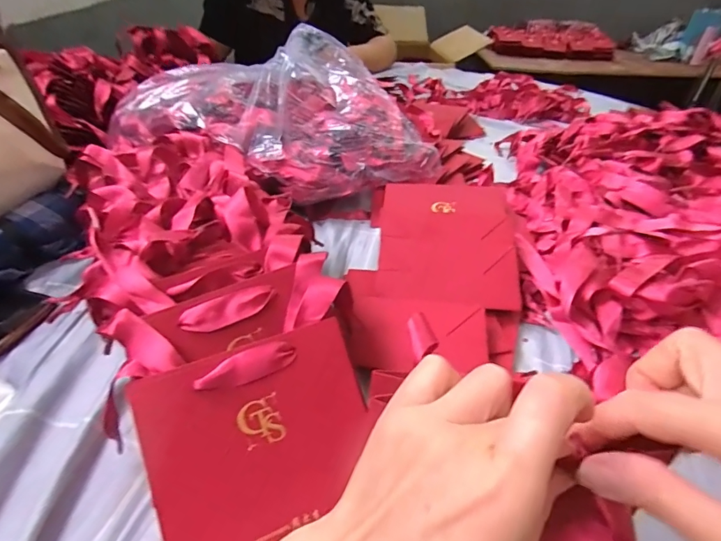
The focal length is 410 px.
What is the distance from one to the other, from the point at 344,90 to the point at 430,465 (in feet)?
1.790

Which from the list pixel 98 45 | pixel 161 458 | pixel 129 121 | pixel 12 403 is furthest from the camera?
pixel 98 45

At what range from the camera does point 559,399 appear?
139mm

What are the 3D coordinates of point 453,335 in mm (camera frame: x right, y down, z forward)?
(82, 57, 360)

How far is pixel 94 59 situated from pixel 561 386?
871 millimetres

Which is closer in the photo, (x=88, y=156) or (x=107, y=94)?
(x=88, y=156)

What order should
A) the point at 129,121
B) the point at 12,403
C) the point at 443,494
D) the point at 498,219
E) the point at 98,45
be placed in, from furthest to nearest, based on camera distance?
the point at 98,45
the point at 129,121
the point at 498,219
the point at 12,403
the point at 443,494

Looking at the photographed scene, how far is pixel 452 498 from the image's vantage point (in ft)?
0.443

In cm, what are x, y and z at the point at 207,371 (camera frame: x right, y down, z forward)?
(-9.8, 6.4, 26.2)

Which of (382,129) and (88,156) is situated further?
(382,129)

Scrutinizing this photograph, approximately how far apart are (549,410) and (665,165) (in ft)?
1.814

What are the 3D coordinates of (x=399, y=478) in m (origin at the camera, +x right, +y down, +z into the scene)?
(0.015, 0.077, 0.152)

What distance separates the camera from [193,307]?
27.9 centimetres

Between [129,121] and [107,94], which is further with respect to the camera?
[107,94]

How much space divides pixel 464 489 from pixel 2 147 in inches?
22.02

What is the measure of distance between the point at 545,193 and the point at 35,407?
0.560m

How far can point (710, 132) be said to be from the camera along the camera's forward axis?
59.0 cm

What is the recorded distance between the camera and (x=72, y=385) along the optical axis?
346 mm

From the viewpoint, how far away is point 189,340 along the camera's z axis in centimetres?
27.8

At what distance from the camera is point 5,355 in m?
0.370

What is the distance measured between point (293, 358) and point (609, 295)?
1.000ft

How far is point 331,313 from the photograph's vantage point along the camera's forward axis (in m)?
0.298

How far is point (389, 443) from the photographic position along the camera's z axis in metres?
0.164
